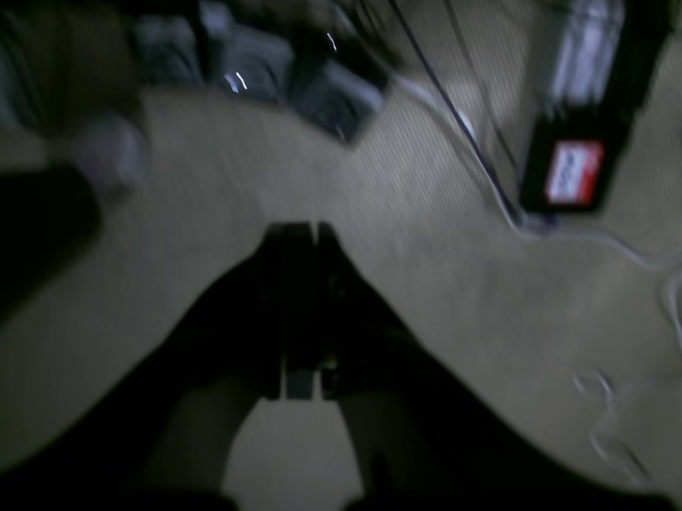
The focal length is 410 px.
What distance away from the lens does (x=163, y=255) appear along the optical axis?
75.8 centimetres

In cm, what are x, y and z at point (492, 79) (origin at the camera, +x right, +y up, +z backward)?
(20.9, 24.7, -60.3)

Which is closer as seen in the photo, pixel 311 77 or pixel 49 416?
pixel 311 77

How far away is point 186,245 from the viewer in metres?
0.748

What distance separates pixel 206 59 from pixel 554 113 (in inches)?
18.69

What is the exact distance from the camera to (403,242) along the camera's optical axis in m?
0.744

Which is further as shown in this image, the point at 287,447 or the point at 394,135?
the point at 287,447

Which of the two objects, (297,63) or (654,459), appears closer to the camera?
(297,63)

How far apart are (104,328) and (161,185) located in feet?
1.204

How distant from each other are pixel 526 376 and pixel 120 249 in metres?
0.842

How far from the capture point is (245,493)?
1040mm

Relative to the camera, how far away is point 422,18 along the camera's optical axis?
57.1 cm

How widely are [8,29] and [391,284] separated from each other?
2.361 feet

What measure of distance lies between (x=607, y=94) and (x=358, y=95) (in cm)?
30.9

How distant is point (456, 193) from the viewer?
2.284ft

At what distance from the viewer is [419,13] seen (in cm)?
56.7

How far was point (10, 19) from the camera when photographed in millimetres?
521

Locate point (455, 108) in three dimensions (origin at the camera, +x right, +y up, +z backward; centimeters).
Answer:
(16.5, 21.6, -62.8)

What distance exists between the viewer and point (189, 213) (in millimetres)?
719

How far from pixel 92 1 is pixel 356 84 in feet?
1.252

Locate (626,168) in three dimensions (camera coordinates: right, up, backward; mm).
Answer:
(439, 135, -691)
